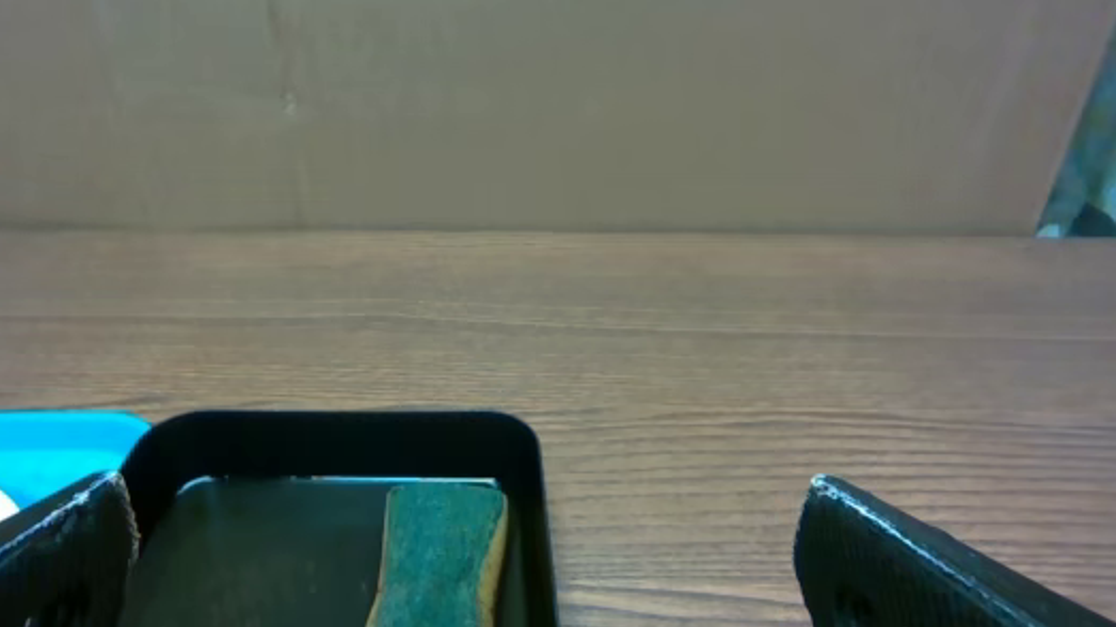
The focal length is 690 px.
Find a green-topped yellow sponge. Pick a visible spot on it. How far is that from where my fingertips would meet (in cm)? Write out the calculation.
Where the fingertips would meet: pixel (459, 511), depth ≈ 9.5 cm
Green-topped yellow sponge: pixel (447, 517), depth ≈ 28.8 cm
Ahead = object depth − fingertip depth = 28.8 − 9.5 = 19.3 cm
Right of the fingertips ≈ -0.6 cm
Down from the fingertips ≈ 7.3 cm
Distance = √(ahead² + right² + down²) = √(19.3² + (-0.6)² + 7.3²) = 20.6 cm
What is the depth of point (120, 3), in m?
0.556
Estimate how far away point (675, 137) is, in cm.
59.0
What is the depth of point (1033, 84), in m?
0.561
